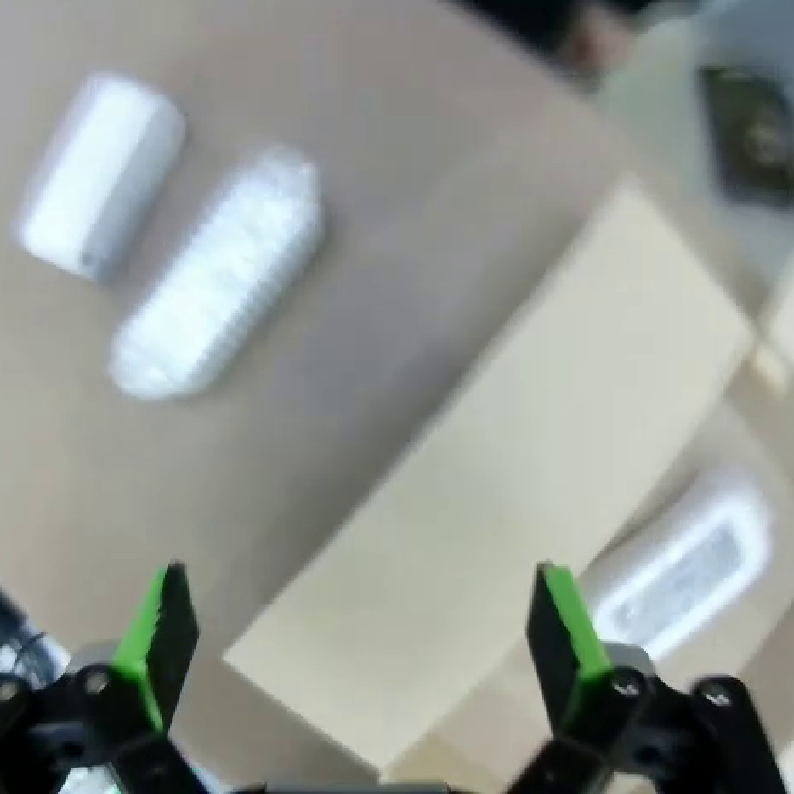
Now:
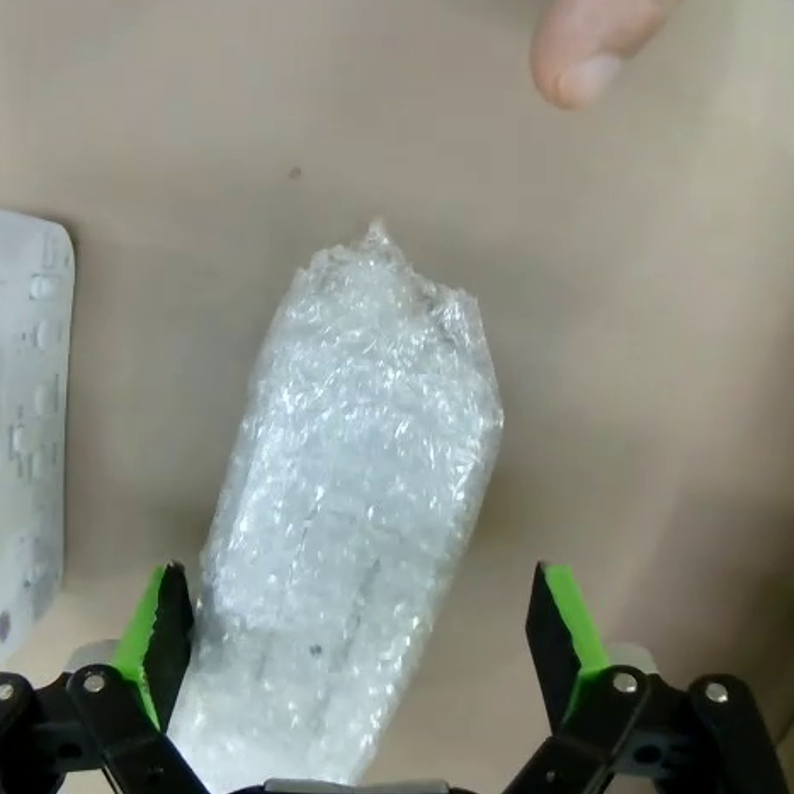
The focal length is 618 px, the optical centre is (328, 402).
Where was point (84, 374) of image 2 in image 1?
[168, 191]
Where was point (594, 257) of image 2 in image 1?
[413, 216]
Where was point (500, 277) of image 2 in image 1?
[364, 210]
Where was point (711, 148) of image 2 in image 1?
[502, 187]
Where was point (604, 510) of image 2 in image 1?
[381, 337]
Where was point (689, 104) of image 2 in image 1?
[497, 163]
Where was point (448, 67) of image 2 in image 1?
[377, 117]
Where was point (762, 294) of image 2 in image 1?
[509, 265]
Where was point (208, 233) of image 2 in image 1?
[247, 152]
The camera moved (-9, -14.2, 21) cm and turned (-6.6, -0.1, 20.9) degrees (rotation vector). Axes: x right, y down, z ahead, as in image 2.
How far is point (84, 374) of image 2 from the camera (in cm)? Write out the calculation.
Match in image 1: (168, 191)
Lens distortion: too large to triangulate
Depth by eye ≈ 20.4 cm
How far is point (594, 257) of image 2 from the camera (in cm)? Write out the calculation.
Match in image 1: (413, 216)
Lens distortion: too large to triangulate
Depth by eye ≈ 19.5 cm
